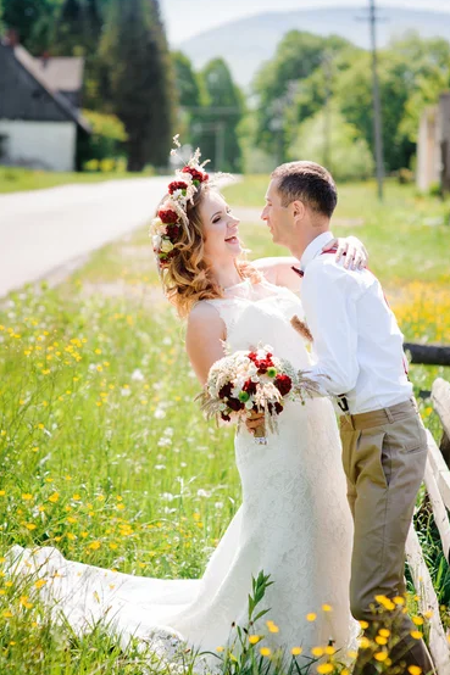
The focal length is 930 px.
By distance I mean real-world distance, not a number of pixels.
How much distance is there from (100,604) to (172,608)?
0.33m

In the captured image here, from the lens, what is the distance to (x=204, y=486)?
5633 millimetres

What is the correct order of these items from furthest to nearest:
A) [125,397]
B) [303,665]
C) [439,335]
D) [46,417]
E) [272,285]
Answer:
[439,335] > [125,397] > [46,417] > [272,285] > [303,665]

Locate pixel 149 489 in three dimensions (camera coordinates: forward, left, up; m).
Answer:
(5.37, 0.44, -0.88)

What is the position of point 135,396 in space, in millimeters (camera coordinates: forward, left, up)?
(6827, 652, -433)

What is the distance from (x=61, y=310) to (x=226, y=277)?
666cm

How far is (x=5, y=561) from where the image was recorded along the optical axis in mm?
3650

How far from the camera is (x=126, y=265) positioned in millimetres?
16335

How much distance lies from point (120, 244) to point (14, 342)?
49.1ft

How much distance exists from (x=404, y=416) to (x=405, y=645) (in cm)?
83

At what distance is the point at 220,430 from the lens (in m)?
6.52

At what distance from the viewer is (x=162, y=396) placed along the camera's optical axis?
22.6ft

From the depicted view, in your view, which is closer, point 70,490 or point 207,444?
point 70,490

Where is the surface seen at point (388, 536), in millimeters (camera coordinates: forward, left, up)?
(3377, -593, -723)

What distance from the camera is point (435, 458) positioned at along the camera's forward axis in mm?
4640

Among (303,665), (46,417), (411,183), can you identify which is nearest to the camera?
(303,665)

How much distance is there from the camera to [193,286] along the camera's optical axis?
13.2ft

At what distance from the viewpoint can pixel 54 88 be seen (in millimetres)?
68550

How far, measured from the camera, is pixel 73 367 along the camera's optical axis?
5269 millimetres

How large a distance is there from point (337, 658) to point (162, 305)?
29.6 feet

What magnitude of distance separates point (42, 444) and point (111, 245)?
14.8m

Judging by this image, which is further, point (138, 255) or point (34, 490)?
point (138, 255)

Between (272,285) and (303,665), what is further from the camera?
(272,285)
